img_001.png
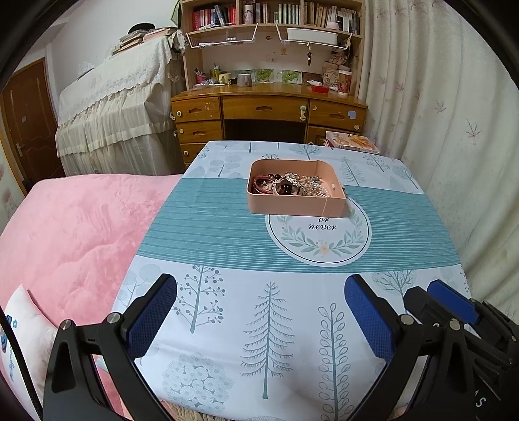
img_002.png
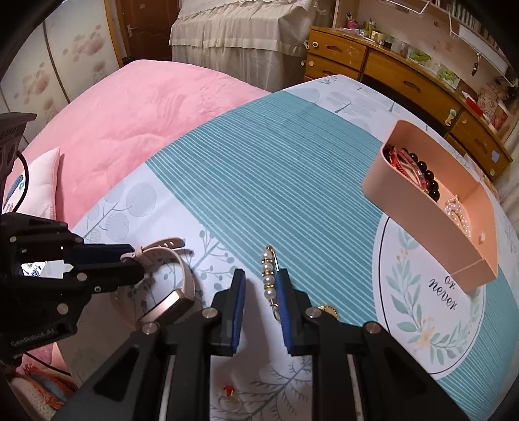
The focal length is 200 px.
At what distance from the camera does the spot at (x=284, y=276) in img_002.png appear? about 11.0 cm
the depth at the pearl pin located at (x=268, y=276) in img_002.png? about 13.0 cm
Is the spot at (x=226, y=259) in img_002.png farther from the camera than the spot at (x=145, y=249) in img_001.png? nope
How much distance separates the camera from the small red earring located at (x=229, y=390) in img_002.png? about 9.4 cm
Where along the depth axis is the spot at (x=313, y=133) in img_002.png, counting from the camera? about 20.9 cm
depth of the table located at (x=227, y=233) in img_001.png about 34.1 cm
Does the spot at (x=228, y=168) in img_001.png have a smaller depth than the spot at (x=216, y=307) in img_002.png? nope
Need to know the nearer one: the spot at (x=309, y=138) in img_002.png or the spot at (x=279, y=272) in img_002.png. the spot at (x=279, y=272) in img_002.png
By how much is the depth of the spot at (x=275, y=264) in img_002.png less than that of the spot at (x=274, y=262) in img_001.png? 16.4 cm
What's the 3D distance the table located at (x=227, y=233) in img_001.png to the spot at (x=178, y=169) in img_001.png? about 128.0 cm
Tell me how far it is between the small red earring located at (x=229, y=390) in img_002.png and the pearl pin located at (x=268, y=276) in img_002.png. about 8.6 cm
